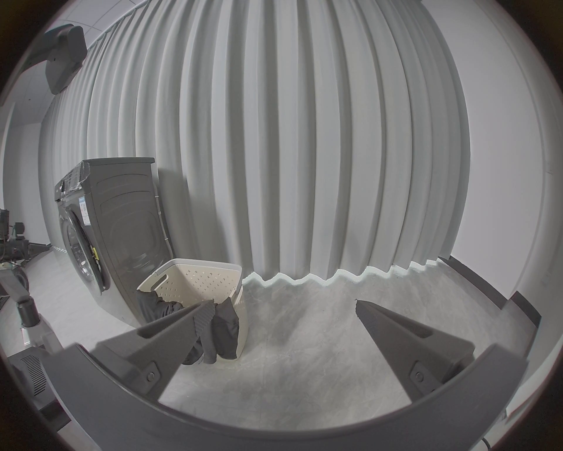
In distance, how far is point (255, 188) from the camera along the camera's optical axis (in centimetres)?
80.0

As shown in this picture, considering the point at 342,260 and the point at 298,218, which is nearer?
the point at 298,218

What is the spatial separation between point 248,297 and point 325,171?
84.3cm

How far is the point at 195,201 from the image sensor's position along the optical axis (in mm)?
809

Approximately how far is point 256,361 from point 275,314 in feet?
0.88

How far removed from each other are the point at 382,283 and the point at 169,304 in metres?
1.17

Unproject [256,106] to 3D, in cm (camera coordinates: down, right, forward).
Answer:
(-60.0, -12.9, 64.3)

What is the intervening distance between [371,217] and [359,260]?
0.29 meters

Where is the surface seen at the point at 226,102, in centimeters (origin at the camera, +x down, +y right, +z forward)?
(-63.1, -28.4, 62.2)

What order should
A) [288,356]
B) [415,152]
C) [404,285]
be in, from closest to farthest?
[288,356], [415,152], [404,285]

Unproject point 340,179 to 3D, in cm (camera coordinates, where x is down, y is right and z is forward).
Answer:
(-24.0, 30.5, 75.2)

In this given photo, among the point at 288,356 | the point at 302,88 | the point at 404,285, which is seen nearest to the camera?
the point at 288,356

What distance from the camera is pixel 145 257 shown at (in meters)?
0.59

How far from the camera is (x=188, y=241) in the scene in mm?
941

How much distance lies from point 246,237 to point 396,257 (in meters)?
1.08

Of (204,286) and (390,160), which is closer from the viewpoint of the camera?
(204,286)

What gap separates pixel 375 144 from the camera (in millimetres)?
690

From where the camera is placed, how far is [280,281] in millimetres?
991

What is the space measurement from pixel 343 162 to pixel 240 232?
69.0cm

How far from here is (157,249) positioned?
680mm

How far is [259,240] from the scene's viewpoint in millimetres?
884

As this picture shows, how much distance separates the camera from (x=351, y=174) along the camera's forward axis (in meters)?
0.82

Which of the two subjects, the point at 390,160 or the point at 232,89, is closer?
the point at 232,89
